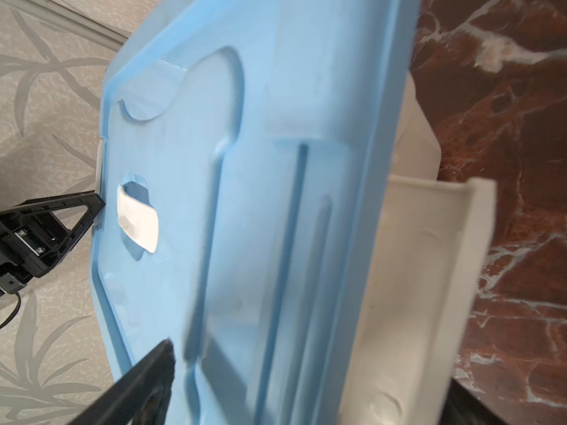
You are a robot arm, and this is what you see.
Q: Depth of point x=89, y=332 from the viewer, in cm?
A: about 67.8 centimetres
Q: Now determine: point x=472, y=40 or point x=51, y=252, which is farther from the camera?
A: point x=51, y=252
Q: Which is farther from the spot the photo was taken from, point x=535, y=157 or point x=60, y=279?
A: point x=60, y=279
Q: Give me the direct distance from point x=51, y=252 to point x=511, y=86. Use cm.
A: about 42.3 centimetres
